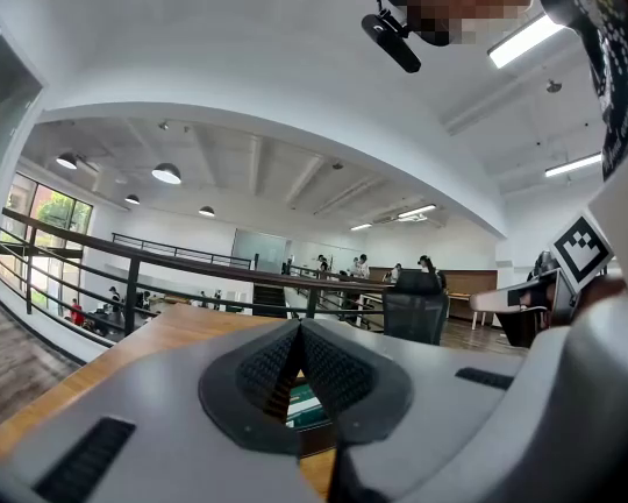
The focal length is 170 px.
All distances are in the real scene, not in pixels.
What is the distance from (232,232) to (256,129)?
5.123 m

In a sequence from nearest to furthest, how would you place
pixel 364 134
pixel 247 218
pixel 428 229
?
pixel 364 134 < pixel 428 229 < pixel 247 218

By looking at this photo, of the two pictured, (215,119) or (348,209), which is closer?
(215,119)

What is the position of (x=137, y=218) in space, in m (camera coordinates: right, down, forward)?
(-6.181, -1.044, 4.416)

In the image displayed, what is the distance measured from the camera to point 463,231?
4.216 meters

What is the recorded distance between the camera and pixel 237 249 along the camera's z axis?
576.8 centimetres

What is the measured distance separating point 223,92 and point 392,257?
641.7 cm

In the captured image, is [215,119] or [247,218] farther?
[247,218]

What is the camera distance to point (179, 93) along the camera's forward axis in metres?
0.851

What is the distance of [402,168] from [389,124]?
61.0cm

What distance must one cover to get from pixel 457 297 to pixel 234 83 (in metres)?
6.071

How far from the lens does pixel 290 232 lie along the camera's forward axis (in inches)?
249.92

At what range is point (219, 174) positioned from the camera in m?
4.812

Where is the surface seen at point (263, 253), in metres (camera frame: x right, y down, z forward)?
(-1.802, 0.077, 6.117)

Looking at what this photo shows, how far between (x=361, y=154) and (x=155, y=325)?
182.2cm

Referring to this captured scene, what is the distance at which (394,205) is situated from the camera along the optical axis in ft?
17.037

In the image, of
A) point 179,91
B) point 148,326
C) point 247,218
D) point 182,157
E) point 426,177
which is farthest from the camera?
point 247,218

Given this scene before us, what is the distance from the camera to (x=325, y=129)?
1297 mm

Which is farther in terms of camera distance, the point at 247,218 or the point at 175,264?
the point at 247,218

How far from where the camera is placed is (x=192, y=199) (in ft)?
17.241

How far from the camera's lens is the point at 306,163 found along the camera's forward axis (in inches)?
166.06

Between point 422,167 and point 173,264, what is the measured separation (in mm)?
2557

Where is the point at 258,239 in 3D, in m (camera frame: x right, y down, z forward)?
(-1.976, -0.425, 6.086)
